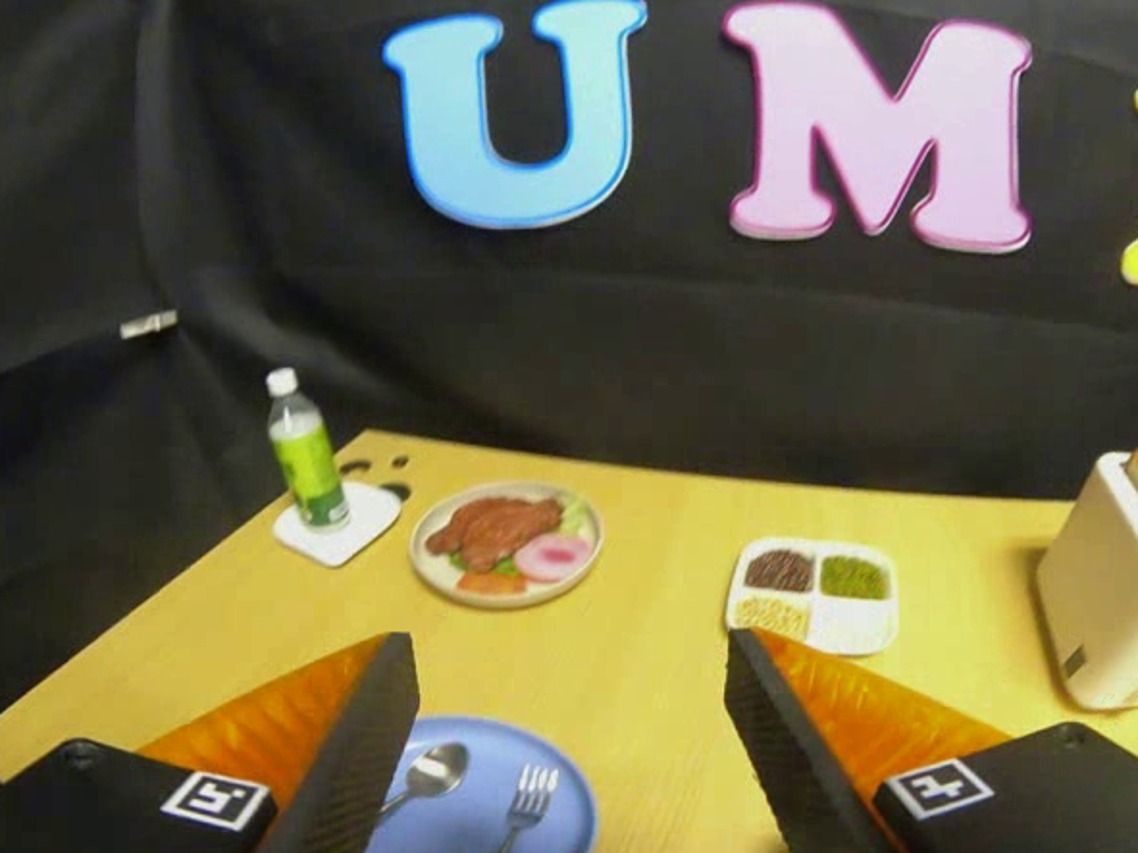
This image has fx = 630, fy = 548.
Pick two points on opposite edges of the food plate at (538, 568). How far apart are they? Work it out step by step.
Real size ≈ 20.6 cm
Opposite edges: (411, 544), (601, 544)
Size in the image = 601 - 411 = 190 px
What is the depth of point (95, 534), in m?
0.813
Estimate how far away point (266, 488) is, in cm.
105.8
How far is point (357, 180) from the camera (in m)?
0.797
